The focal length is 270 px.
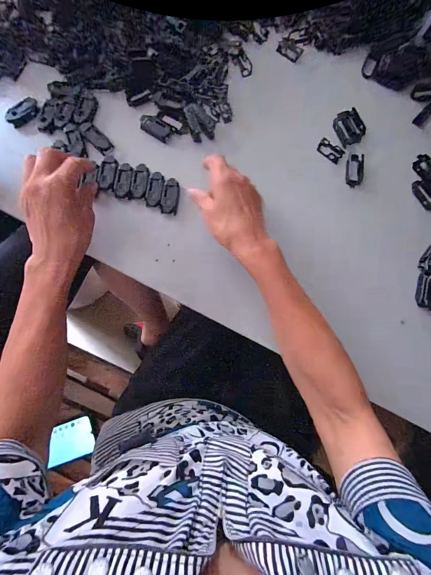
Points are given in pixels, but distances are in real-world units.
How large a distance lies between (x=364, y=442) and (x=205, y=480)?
15.6cm

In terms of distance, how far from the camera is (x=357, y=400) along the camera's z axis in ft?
0.927

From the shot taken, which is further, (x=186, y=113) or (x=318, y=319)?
(x=186, y=113)

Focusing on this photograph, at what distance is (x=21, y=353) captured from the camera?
0.960ft

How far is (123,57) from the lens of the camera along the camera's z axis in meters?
0.398

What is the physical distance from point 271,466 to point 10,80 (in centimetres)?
61.2

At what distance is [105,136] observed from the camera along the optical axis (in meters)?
0.393

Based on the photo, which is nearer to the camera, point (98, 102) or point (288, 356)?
point (288, 356)

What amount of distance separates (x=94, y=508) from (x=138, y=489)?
3.1cm

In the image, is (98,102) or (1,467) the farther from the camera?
(98,102)

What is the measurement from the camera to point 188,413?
1.341 feet

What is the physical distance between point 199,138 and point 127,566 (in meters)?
0.458

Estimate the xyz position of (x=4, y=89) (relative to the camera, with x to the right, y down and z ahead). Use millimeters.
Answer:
(-315, -296, 407)

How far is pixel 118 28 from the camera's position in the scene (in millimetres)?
400

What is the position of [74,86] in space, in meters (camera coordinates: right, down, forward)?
(-0.207, -0.294, 0.398)

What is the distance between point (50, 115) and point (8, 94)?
85 millimetres

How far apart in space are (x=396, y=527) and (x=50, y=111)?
596 millimetres

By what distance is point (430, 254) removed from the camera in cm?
39.0

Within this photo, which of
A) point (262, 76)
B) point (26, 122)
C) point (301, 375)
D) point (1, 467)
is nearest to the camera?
point (1, 467)

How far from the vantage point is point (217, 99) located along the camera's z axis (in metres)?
0.416

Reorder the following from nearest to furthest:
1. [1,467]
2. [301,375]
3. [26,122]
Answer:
[1,467]
[301,375]
[26,122]

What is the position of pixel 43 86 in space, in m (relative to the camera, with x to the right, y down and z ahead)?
(-0.253, -0.296, 0.400)

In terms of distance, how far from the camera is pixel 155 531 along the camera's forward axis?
189mm
